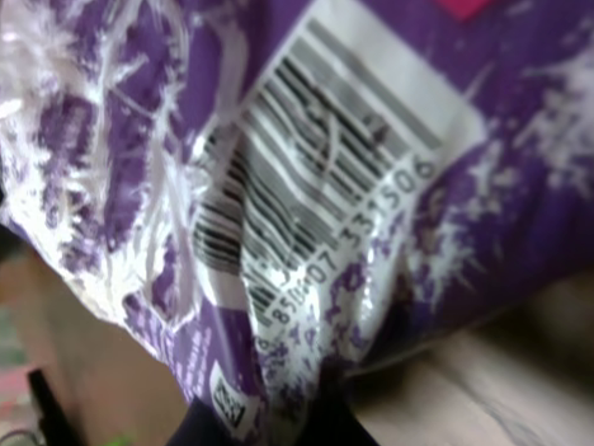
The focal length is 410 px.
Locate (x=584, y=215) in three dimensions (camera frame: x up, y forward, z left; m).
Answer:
(0.001, 0.068, -0.044)

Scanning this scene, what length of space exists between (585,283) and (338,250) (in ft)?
0.141

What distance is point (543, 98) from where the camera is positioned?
6.6cm

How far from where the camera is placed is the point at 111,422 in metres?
0.335

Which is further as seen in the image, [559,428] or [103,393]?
[103,393]

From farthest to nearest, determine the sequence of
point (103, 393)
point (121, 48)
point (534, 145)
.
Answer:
point (103, 393) > point (121, 48) > point (534, 145)

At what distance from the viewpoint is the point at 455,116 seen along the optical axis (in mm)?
68

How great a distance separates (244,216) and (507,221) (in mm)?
43

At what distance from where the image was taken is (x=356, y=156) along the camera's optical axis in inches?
2.79

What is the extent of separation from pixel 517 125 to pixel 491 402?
5.9 cm

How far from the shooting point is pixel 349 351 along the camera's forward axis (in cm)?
7.2

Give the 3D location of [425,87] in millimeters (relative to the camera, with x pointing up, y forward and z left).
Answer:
(22, 69, -21)

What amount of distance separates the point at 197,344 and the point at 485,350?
0.060 meters

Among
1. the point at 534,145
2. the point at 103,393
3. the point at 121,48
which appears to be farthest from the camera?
the point at 103,393

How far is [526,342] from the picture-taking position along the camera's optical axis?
0.084 metres

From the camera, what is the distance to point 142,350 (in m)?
0.242

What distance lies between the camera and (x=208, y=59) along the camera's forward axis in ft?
0.255

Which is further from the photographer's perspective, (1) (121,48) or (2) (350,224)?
(1) (121,48)

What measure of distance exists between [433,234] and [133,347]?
0.235 m

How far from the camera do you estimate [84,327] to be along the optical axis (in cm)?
33.8

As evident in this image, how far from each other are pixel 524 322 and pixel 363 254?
0.123ft

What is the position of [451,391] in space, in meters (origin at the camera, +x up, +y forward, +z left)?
(-0.039, 0.098, -0.035)
